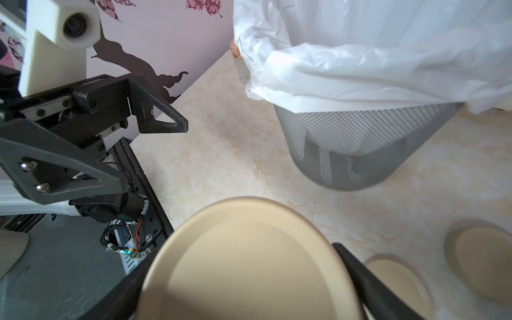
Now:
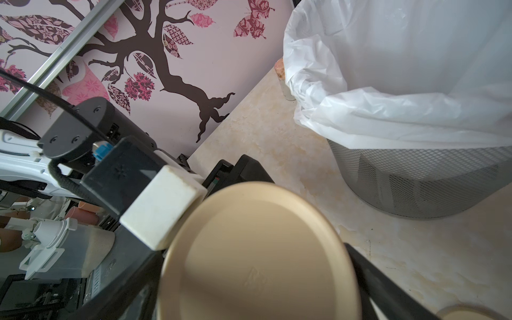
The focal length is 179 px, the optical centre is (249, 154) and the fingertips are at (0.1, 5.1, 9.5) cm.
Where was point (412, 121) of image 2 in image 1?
[348, 73]
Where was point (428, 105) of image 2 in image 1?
[362, 55]
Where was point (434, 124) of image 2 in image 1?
[365, 77]
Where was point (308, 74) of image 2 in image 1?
[257, 32]
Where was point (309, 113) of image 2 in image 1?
[258, 76]
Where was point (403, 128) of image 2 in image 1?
[340, 85]
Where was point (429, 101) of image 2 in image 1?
[362, 51]
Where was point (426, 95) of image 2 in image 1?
[360, 45]
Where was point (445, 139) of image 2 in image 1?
[374, 97]
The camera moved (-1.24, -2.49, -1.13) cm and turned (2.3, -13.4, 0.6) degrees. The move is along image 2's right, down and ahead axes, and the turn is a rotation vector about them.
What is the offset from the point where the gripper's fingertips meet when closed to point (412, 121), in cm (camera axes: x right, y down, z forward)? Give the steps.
Match in image 1: (348, 73)
Lens distortion: small
Corrected for the turn = (348, 73) rotated by (-2.3, 13.4, -0.6) degrees = (408, 66)
Disparity in y = 66 - 121 = -55 px
Pixels from centre = 66 - 154 = -88 px
Depth = (focal length * move down - pixels from centre * move ahead) / disparity = (179 * (-2.49) - (-88) * (-1.13)) / (-55) = (-445.71 - 99.44) / (-55) = -545.15 / (-55) = 9.9 cm
Right of the camera = (x - centre x) * depth / focal length = (412 - 249) * 9.9 / 179 = 9.0 cm
Down from the camera = (y - centre y) * depth / focal length = (121 - 154) * 9.9 / 179 = -1.8 cm
Offset = (right, down, depth) - fingertips = (9.0, -1.8, 9.9) - (0.1, 5.1, 9.5) = (8.9, -6.9, 0.4) cm
Between the fingers? no
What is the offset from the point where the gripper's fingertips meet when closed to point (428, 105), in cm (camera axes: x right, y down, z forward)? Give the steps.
Match in image 1: (362, 55)
Lens distortion: small
Corrected for the turn = (362, 55) rotated by (-2.3, 13.4, -0.6) degrees = (427, 44)
Disparity in y = 44 - 105 = -61 px
Pixels from centre = 44 - 154 = -110 px
Depth = (focal length * move down - pixels from centre * move ahead) / disparity = (179 * (-2.49) - (-110) * (-1.13)) / (-61) = (-445.71 - 124.3) / (-61) = -570.01 / (-61) = 9.3 cm
Right of the camera ≈ 9.4 cm
Down from the camera ≈ -2.3 cm
Offset = (right, down, depth) - fingertips = (9.4, -2.3, 9.3) - (0.1, 5.1, 9.5) = (9.3, -7.4, -0.2) cm
Between the fingers? no
